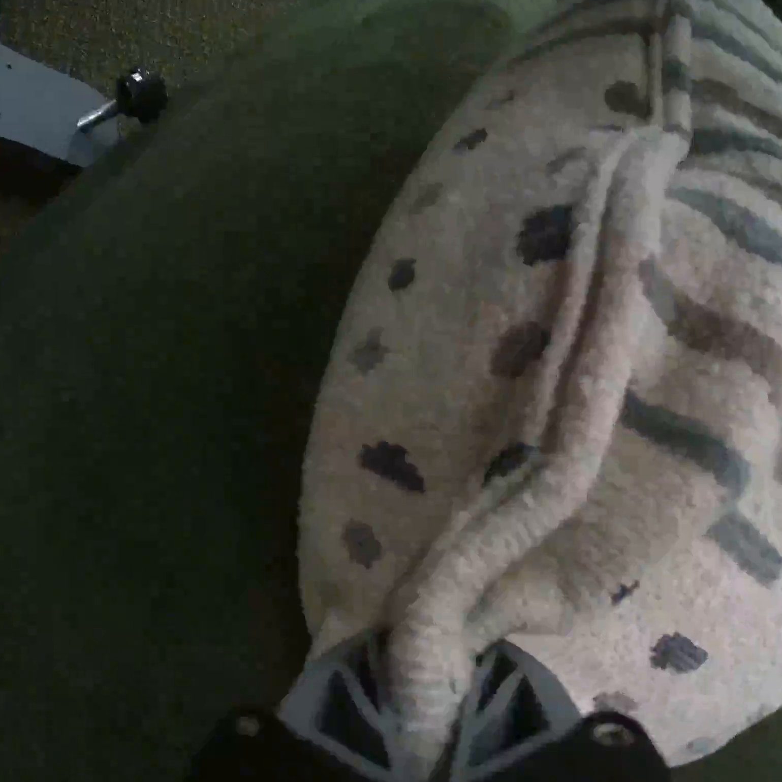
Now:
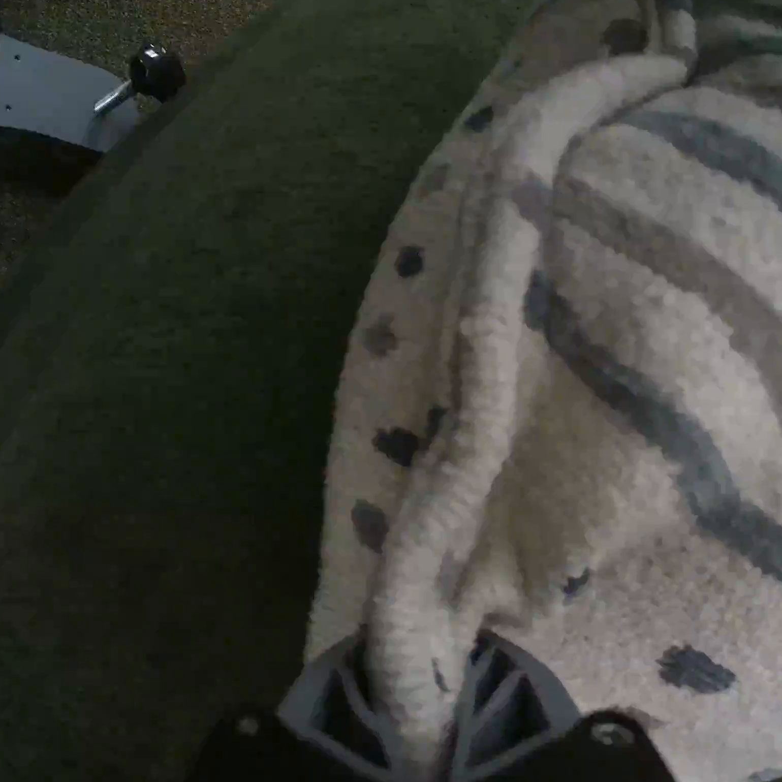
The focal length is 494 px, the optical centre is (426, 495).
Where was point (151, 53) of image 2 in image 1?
[136, 76]
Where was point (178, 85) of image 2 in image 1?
[160, 108]
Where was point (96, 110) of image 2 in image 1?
[79, 125]
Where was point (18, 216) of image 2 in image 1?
out of view
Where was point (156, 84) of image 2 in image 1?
[139, 106]
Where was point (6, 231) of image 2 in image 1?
out of view
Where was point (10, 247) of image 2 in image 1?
out of view
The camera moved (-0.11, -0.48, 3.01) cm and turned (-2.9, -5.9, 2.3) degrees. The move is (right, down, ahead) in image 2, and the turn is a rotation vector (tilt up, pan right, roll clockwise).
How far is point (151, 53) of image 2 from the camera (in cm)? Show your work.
In image 1: (136, 76)
Lens distortion: too large to triangulate
Depth by eye ≈ 36.5 cm
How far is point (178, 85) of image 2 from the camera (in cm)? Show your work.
In image 1: (160, 108)
Lens distortion: too large to triangulate
Depth by eye ≈ 39.7 cm
